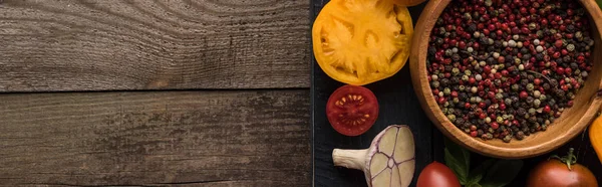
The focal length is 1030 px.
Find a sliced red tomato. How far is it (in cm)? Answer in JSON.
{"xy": [352, 110], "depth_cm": 74.2}
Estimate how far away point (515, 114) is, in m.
0.720
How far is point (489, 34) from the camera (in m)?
0.716
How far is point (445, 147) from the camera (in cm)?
74.3
